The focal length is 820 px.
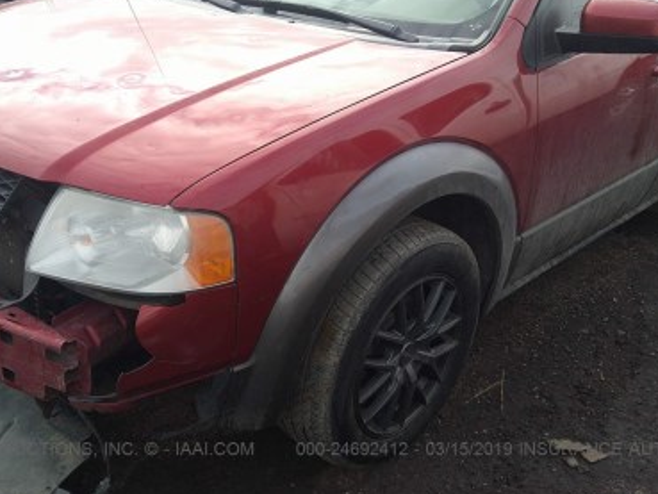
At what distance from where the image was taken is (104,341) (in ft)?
6.02

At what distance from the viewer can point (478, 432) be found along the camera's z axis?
9.17 ft

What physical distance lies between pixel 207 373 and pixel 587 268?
252 centimetres

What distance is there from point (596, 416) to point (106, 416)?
1.67m

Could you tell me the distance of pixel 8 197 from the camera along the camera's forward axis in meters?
1.93

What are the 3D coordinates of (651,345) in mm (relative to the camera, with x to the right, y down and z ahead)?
(1290, 392, 3394)

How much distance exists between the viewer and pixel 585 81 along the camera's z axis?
2.76 metres

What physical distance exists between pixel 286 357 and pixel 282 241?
1.03 feet

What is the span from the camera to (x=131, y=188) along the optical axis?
5.96 feet

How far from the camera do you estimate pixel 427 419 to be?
2.68 meters

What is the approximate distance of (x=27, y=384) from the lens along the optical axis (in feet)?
6.12

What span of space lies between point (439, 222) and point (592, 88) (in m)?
0.74

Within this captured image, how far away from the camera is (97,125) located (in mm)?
1972

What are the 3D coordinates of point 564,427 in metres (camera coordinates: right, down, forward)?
(0.80, 0.61, 2.87)

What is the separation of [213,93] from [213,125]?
175 mm

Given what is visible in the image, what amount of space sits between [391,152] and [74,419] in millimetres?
1126

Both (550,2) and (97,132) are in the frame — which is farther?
(550,2)

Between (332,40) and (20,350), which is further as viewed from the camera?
(332,40)

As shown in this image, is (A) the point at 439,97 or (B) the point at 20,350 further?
(A) the point at 439,97

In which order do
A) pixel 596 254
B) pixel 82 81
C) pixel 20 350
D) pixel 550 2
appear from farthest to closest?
pixel 596 254, pixel 550 2, pixel 82 81, pixel 20 350

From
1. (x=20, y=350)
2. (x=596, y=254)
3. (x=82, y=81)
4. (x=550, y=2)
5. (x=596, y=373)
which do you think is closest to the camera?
(x=20, y=350)

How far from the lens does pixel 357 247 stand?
2.09 meters

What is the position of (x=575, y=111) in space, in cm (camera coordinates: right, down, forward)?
(80, -45, 275)
